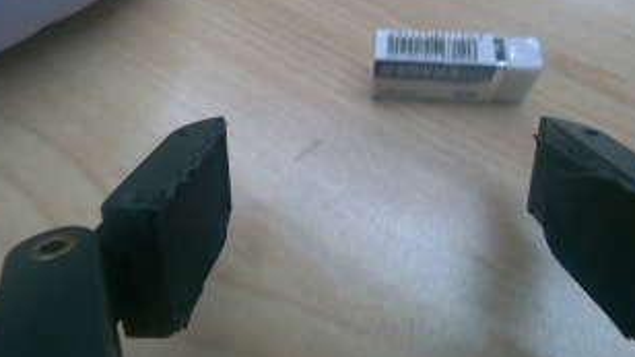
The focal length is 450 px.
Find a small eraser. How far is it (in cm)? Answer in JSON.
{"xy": [469, 67], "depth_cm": 11.3}
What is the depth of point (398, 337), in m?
0.10
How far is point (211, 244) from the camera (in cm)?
8.1
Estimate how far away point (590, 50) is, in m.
0.13
